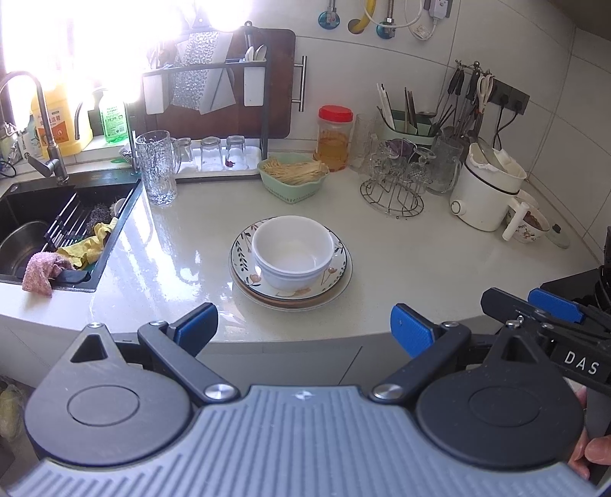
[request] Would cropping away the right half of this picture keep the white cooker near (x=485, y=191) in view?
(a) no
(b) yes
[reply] a
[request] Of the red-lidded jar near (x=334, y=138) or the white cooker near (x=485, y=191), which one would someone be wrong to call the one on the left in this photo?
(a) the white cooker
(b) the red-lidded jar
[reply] a
